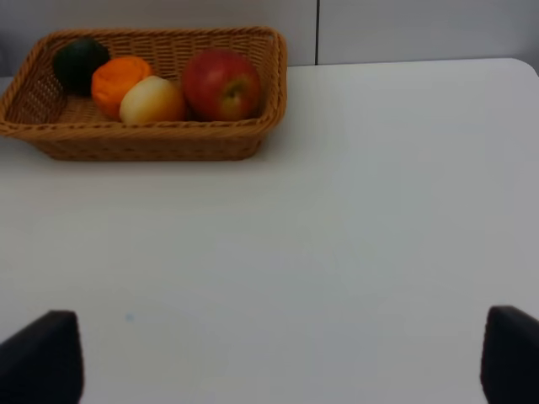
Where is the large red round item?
In the basket, on the right side
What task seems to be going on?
The gripper seems to be about to pick up or put away pretend fruit and vegetables at the basket.
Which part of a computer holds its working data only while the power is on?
RAM
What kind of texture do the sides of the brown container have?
A woven wicker texture
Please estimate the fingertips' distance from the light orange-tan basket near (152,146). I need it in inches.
Approximately 17.3 inches
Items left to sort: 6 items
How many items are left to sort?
6 items
